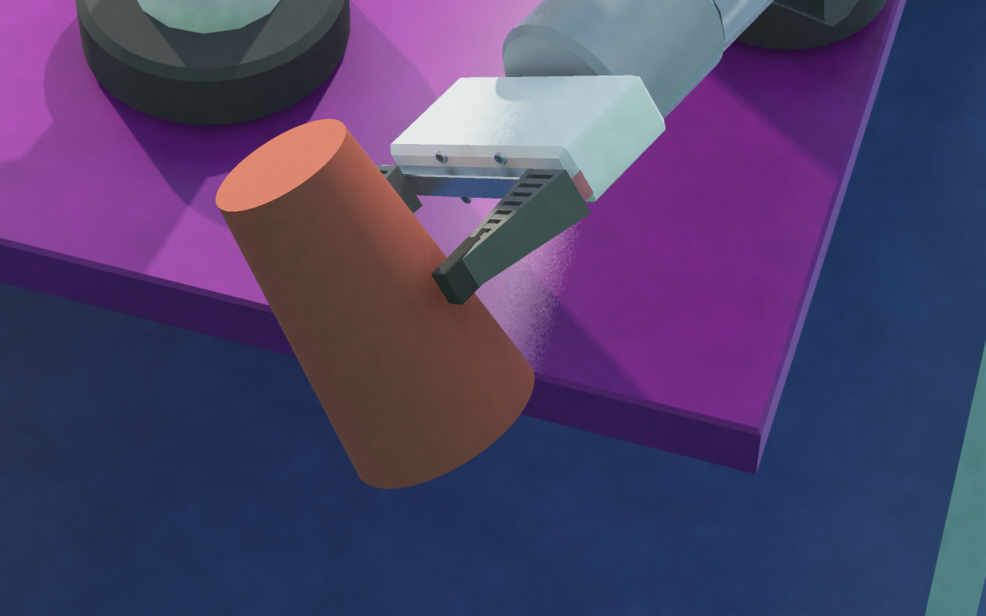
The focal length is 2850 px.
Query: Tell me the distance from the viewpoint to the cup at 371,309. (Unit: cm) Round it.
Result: ~96 centimetres
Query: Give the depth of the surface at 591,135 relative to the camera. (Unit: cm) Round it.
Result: ~98 centimetres
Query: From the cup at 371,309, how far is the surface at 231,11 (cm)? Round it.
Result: ~29 centimetres
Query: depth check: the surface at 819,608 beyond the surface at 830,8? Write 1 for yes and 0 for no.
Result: 1
